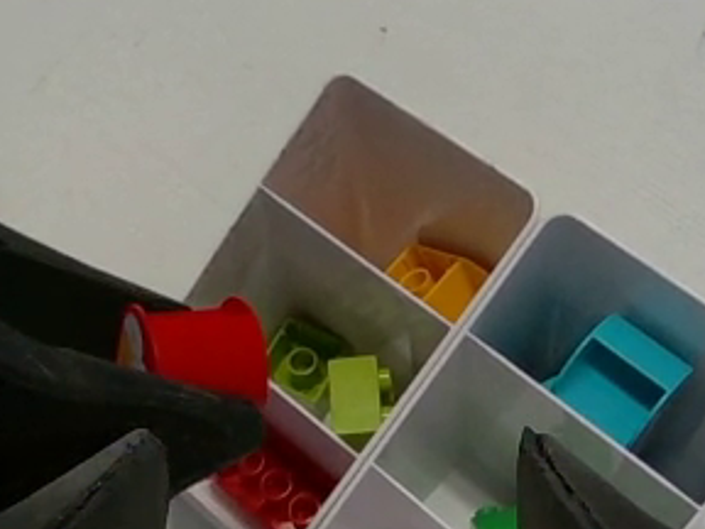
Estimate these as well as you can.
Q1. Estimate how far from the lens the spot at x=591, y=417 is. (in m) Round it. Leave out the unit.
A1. 0.31

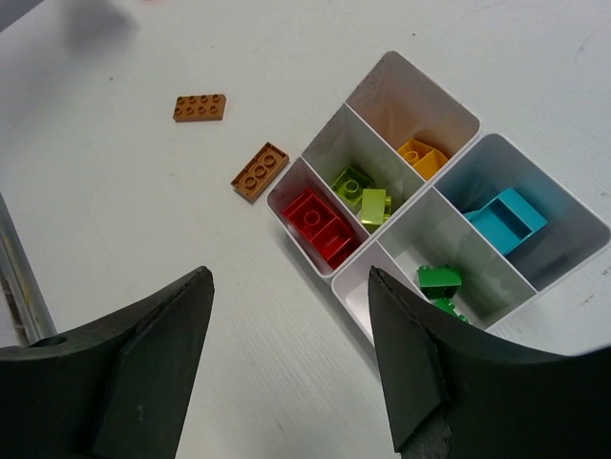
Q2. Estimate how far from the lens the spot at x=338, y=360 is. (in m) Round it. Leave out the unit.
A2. 0.34

